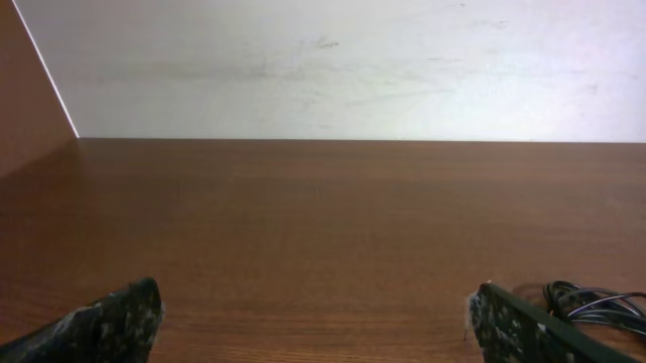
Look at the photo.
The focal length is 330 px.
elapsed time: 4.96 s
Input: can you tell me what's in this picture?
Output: A mostly bare brown wood-look surface with a pale wall behind it, two dark gripper fingers at the bottom, and a bundle of dark cable on the right.
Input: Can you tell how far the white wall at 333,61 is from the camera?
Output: Approximately 55.4 cm.
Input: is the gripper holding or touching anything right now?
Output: It doesn't seem to be holding anything, as the space between its fingers is empty.
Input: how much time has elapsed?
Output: 4.96 s have elapsed.
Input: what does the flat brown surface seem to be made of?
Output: It looks like wood, or something with a wood-grain finish.
